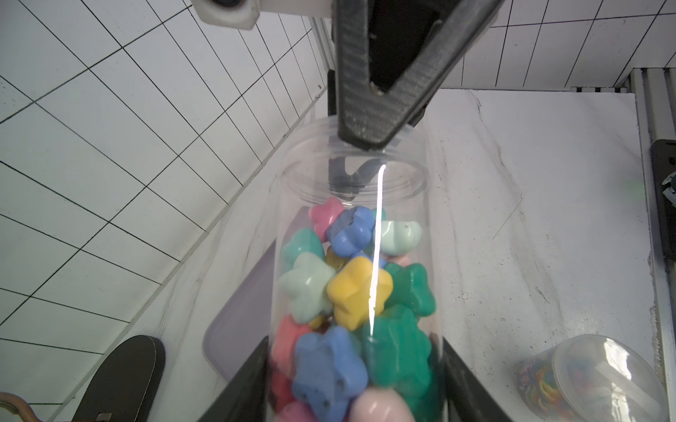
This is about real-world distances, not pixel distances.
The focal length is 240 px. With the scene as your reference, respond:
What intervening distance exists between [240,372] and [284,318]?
1.7 cm

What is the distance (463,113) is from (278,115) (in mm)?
460

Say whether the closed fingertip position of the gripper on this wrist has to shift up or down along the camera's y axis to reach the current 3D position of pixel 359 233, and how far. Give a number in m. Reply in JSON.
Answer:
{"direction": "up", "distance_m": 0.044}

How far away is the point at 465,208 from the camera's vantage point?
39.0cm

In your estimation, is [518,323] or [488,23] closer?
[488,23]

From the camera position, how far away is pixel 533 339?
27.5cm

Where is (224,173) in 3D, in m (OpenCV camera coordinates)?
(-0.291, -0.083, 0.549)

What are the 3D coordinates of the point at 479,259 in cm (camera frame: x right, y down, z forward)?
(18.5, 6.3, 34.0)

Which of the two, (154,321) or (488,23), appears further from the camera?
(154,321)

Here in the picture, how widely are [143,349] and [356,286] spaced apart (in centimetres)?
47.4

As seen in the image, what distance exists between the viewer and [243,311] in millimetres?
377

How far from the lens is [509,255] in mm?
333

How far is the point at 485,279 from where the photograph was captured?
1.061ft

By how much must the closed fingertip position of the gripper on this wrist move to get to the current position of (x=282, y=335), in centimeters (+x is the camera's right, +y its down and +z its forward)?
(-2.1, -1.5, -2.3)

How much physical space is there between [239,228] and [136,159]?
0.660 feet

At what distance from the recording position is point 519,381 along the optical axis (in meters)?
0.25

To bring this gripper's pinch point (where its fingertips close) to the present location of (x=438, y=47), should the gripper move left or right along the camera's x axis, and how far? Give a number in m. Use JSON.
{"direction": "right", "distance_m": 0.026}

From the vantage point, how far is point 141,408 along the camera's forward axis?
1.069ft

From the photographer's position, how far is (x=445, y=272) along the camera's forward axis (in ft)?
1.12

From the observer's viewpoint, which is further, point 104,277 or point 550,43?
point 550,43

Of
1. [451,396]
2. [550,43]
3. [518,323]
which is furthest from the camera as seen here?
[550,43]

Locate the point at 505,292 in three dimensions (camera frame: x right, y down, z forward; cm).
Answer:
(20.1, 9.8, 30.8)

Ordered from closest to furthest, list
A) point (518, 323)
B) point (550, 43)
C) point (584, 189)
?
1. point (518, 323)
2. point (584, 189)
3. point (550, 43)

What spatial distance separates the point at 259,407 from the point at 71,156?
48.9 cm

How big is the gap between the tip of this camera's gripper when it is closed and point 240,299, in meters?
0.36

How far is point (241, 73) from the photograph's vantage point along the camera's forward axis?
1.747 feet

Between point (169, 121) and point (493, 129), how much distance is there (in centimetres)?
61.8
